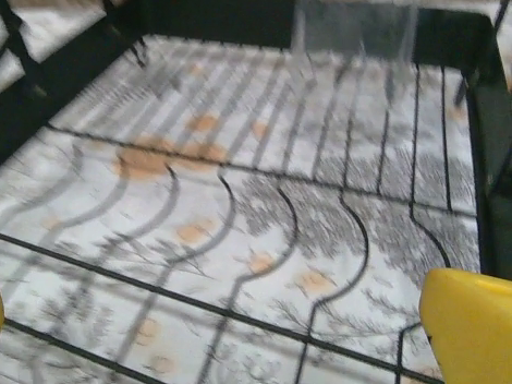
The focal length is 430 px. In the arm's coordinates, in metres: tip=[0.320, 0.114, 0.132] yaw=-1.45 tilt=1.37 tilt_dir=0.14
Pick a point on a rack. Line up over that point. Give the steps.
Rack: at (214, 14)
Spot straight below the gripper: below the image
Offset right in the image ≈ 0.005 m
Offset up in the image ≈ 0.303 m
Image right, in the arm's axes = (cos(yaw), sin(yaw)) = (cos(-1.45), sin(-1.45)) = (0.121, -0.993)
Image up, in the arm's axes = (-sin(yaw), cos(yaw)) = (0.993, 0.121)
Move = offset right · image right + offset up · image up = 0.005 · (0.121, -0.993) + 0.303 · (0.993, 0.121) = (0.301, 0.032) m
New position = tip + move = (0.320, 0.114) + (0.301, 0.032) = (0.621, 0.146) m
Distance to move = √(0.301² + 0.032²) = 0.303 m
Lined up before the move (within 0.02 m)? 0.303 ≥ 0.02, so no
